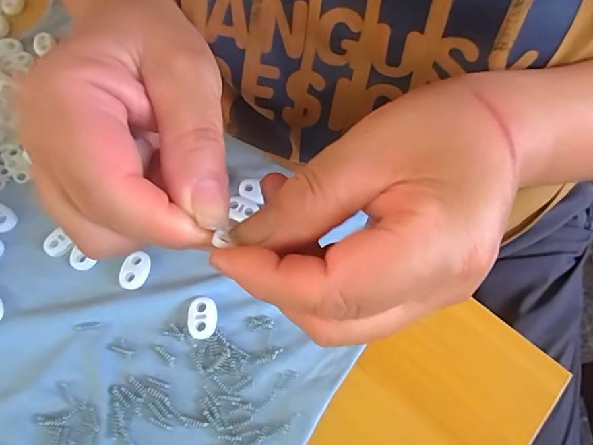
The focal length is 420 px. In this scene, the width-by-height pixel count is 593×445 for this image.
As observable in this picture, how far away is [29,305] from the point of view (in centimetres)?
23.2

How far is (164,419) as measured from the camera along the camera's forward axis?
0.208 metres

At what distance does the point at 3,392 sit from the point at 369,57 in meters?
0.247

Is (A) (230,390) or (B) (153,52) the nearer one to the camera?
(B) (153,52)

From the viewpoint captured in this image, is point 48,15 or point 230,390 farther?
point 48,15

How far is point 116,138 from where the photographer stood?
12.8 centimetres

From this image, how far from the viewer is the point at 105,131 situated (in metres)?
0.127

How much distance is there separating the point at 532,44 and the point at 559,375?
0.160 metres

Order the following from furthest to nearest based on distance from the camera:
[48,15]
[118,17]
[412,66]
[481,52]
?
[48,15]
[412,66]
[481,52]
[118,17]

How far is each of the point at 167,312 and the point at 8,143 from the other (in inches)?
6.24

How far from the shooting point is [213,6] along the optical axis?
0.198 metres

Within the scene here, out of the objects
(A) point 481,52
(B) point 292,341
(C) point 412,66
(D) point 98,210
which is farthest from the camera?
(B) point 292,341

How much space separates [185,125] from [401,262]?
0.081 metres

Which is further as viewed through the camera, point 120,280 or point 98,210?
point 120,280

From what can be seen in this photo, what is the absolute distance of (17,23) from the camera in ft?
1.079

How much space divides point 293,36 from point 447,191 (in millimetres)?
124

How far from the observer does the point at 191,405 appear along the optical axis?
0.210 meters

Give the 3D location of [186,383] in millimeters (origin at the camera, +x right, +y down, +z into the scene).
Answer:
(-56, 82, 215)

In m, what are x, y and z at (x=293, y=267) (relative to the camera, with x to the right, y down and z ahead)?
(-0.001, 0.013, 0.121)

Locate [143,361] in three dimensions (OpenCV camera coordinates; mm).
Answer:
(-80, 72, 219)

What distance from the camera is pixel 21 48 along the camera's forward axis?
1.011 feet

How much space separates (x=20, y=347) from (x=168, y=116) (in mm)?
168

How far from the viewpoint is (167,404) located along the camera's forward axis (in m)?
0.211
